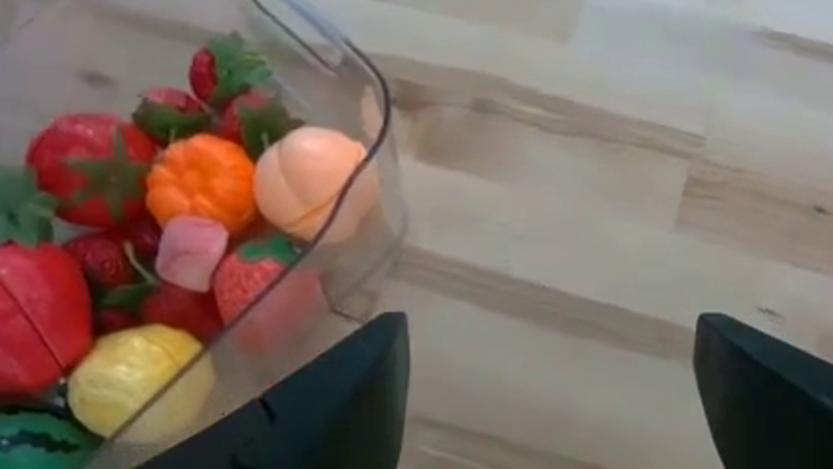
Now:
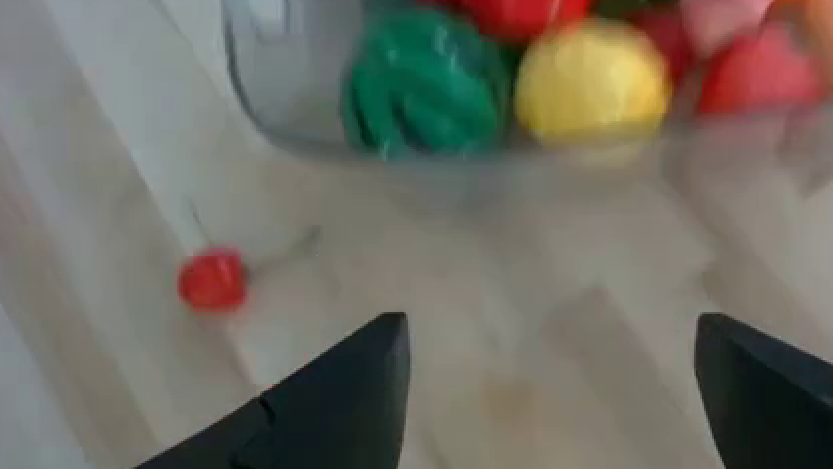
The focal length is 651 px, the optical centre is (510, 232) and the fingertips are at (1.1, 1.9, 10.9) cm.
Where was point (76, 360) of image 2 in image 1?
out of view
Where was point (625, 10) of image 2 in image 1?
[139, 299]
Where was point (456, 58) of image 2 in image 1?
[10, 442]
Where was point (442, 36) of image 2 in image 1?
out of view
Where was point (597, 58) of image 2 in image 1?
[101, 370]
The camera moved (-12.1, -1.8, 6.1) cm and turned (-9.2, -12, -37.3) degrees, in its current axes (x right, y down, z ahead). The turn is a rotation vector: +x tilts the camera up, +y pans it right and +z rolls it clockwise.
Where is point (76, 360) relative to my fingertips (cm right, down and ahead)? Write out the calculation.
Same point in image 1: out of view, so can't triangulate
Depth by eye ~ 25.7 cm
Right of the camera ~ -17.4 cm
Down from the camera ~ 5.1 cm
From the fingertips = (right, down, depth) - fingertips = (-17.4, 5.1, 25.7) - (1.1, 1.9, 10.9) = (-18.5, 3.2, 14.8) cm
Would closing now pinch that exact spot? no
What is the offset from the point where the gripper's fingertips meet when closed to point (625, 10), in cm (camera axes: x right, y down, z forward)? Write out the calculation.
Same point in image 1: (139, 299)
Lens distortion: small
With the camera's turn undone = (139, 299) rotated by (9.2, 12, 37.3) degrees = (352, 18)
Parallax in x = 352 - 625 = -273 px
Pixels from centre = 352 - 510 = -158 px
Depth = (focal length * move right - pixels from centre * move ahead) / parallax = (651 * (-12.1) - (-158) * 6.1) / (-273) = (-7877.1 - (-963.8)) / (-273) = -6913.3 / (-273) = 25.3 cm
Right of the camera = (x - centre x) * depth / focal length = (625 - 510) * 25.3 / 651 = 4.5 cm
Down from the camera = (y - centre y) * depth / focal length = (10 - 232) * 25.3 / 651 = -8.6 cm
From the fingertips = (right, down, depth) - fingertips = (4.5, -8.6, 25.3) - (1.1, 1.9, 10.9) = (3.4, -10.5, 14.4) cm
Would closing now pinch that exact spot? no
